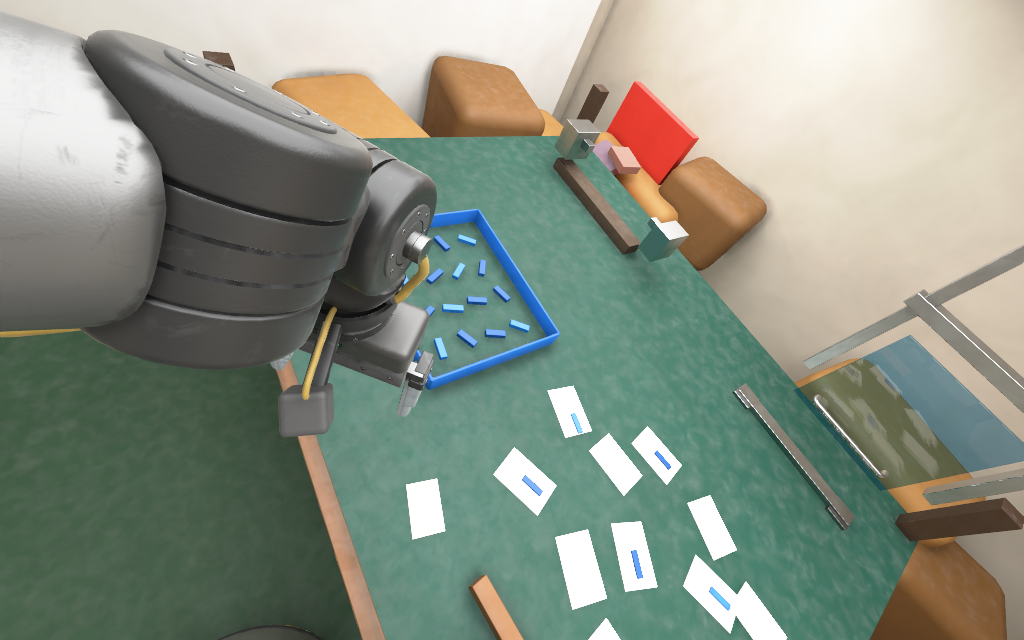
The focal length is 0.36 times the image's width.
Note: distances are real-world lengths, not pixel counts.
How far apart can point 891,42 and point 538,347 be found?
2218 millimetres

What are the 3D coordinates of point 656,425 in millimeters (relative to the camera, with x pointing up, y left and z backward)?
(-319, -436, -1199)

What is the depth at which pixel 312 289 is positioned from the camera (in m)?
0.140

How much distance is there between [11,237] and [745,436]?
154.0cm

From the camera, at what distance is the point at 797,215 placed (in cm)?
227.6

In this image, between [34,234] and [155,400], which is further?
[155,400]

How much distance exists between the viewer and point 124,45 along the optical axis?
0.095 meters

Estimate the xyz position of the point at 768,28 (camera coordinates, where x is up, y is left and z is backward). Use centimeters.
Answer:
(158.9, -139.9, -216.5)

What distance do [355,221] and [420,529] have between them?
0.834 metres

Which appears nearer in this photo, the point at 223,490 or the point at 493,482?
the point at 493,482

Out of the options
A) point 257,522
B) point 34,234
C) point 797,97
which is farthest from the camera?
point 797,97

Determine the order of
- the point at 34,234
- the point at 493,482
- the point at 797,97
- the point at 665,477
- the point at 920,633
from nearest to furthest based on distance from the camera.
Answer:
1. the point at 34,234
2. the point at 493,482
3. the point at 665,477
4. the point at 920,633
5. the point at 797,97

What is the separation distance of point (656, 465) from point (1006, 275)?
1.921m

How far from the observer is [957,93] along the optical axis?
1.694 meters

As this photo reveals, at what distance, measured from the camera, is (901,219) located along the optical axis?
6.338 ft

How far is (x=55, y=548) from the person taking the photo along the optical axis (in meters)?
1.183

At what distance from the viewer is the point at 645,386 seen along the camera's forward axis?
127.0cm

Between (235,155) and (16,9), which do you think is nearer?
(235,155)

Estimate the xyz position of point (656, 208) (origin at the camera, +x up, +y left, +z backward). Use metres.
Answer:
(0.654, -0.848, -2.331)

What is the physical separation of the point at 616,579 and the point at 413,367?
0.885m

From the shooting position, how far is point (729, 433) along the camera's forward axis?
1.278 meters

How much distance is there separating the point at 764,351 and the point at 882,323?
1.874ft

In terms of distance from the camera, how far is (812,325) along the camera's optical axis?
235.6cm
